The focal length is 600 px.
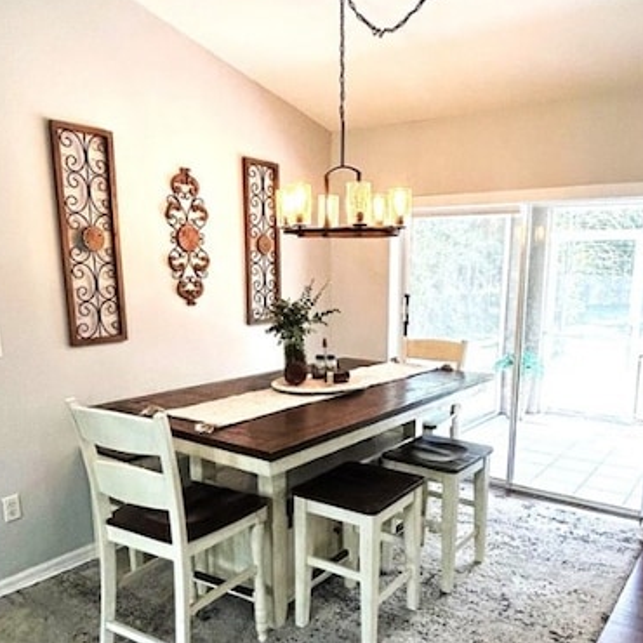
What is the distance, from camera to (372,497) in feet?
7.50

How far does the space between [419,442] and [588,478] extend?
1.90 m

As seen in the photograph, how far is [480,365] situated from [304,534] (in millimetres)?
2248

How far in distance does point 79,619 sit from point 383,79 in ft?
10.4

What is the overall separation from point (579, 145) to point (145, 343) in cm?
264

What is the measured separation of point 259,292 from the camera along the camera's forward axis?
3937 millimetres

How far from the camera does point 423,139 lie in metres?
4.02

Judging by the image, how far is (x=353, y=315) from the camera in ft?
14.7

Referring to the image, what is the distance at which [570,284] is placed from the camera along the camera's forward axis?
5.22 meters

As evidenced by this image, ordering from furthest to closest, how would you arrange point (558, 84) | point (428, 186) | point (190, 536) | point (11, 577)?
point (428, 186), point (558, 84), point (11, 577), point (190, 536)

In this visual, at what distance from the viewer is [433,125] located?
3.97 meters

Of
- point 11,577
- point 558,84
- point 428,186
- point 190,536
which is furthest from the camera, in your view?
point 428,186

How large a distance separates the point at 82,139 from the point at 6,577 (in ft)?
6.76

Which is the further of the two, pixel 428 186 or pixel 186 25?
pixel 428 186

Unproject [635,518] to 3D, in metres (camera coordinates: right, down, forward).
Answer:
(1.91, 1.20, 3.38)

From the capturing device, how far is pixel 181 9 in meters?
3.20

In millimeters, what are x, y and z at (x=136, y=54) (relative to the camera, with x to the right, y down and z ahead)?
(-892, -1283, 3210)

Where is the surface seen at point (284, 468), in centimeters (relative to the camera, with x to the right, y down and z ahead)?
(-12, 51, 203)

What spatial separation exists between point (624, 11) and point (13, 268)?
284cm

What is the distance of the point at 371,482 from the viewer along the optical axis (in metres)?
2.44

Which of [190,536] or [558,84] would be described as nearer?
[190,536]

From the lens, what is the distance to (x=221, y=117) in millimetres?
3656

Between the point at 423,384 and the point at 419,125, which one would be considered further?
the point at 419,125
